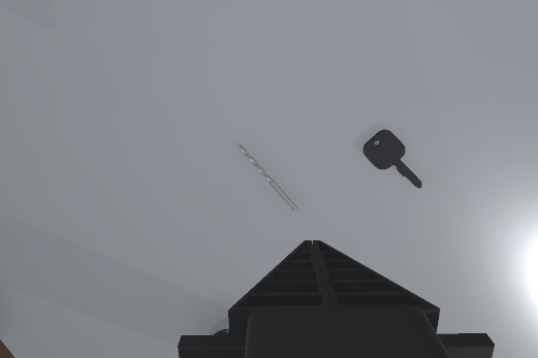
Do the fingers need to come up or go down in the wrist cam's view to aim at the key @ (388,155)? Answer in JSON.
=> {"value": "up"}
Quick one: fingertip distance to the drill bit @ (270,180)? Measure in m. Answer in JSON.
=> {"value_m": 0.096}
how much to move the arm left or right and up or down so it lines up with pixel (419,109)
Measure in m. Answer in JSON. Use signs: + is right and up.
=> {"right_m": 0.079, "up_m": 0.060}
